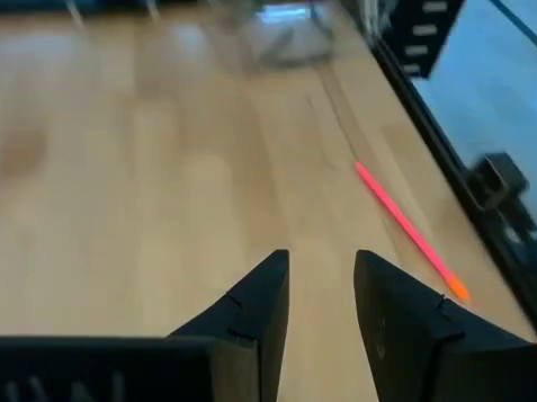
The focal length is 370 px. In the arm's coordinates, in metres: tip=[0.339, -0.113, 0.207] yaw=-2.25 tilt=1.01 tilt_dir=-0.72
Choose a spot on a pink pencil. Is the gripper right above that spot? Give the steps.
Pink pencil: at (450, 279)
Going straight down, the gripper lands at: (287, 401)
Gap right in the image ≈ 0.152 m
Gap up in the image ≈ 0.100 m
Image right, in the arm's axes = (cos(yaw), sin(yaw)) = (cos(-2.25), sin(-2.25)) = (-0.628, -0.778)
Image up, in the arm's axes = (-sin(yaw), cos(yaw)) = (0.778, -0.628)
Move = gap right × image right + gap up × image up = 0.152 × (-0.628, -0.778) + 0.100 × (0.778, -0.628) = (-0.018, -0.181) m
Target = tip + move = (0.339, -0.113) + (-0.018, -0.181) = (0.321, -0.294) m
Distance to move = √((-0.018)² + (-0.181)²) = 0.182 m
Lined up (within 0.02 m)? 0.182 ≥ 0.02, so no
